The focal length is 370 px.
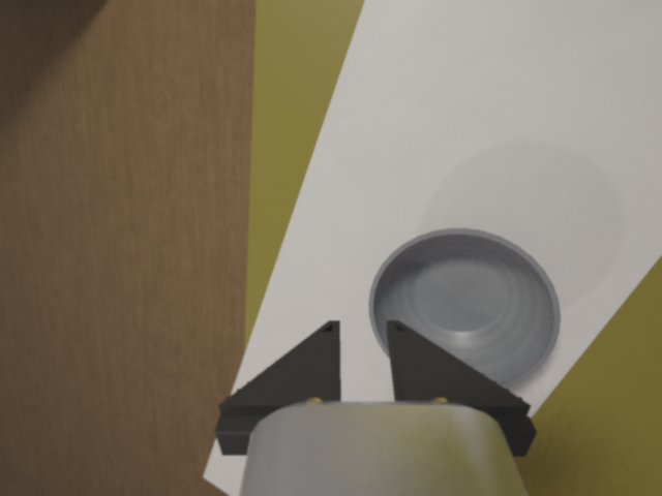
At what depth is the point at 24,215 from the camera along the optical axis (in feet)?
5.184

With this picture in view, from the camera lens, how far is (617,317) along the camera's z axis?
222mm

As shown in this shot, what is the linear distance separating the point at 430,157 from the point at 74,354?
2.027m

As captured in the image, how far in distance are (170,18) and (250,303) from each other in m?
1.167

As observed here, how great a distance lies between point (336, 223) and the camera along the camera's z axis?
10.42 inches

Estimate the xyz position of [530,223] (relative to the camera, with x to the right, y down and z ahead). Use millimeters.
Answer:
(119, -15, 224)

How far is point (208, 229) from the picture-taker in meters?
1.284

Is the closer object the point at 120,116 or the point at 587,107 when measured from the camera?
the point at 587,107

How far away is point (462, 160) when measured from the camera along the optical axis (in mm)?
226

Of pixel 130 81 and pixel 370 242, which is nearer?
pixel 370 242

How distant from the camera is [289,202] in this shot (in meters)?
0.273

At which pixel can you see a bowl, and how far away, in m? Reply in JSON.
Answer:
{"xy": [470, 301], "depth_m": 0.244}

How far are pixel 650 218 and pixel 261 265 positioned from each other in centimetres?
24.9

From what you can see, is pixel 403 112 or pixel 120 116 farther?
pixel 120 116

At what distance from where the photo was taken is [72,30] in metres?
1.243

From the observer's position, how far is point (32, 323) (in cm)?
177.5

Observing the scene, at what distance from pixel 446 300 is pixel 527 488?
0.157m

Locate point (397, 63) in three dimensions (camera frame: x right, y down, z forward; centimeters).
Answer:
(4.0, -11.0, 22.3)
